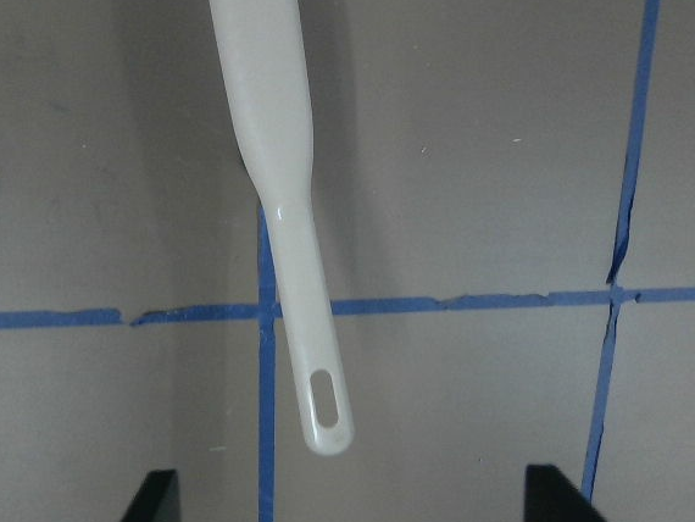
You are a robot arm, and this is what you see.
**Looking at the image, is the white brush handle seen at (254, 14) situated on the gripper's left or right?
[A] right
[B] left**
B

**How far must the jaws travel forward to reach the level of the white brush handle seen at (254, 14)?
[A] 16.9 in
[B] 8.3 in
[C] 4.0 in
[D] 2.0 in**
C

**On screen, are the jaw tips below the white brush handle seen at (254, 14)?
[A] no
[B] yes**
B

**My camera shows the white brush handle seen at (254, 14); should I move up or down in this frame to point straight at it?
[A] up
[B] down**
A

